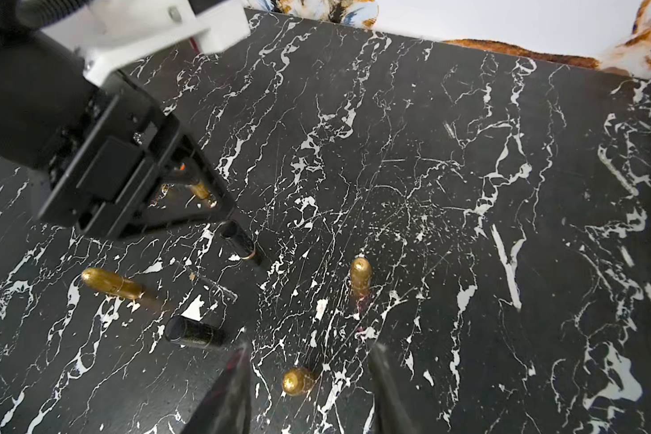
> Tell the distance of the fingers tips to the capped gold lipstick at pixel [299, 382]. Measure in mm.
149
